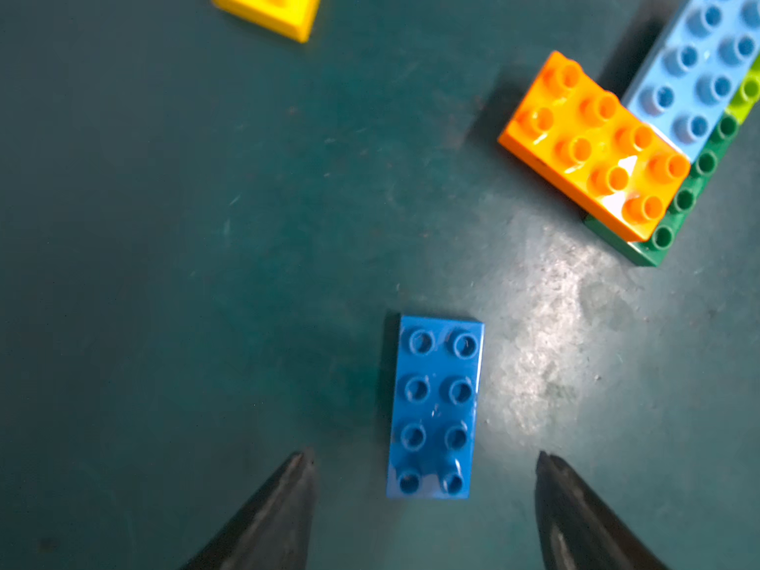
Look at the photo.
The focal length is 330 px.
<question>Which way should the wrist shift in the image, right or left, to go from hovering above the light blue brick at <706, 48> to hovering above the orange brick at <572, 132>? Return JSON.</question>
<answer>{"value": "left"}</answer>
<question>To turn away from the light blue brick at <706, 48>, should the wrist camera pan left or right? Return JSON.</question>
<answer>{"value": "left"}</answer>
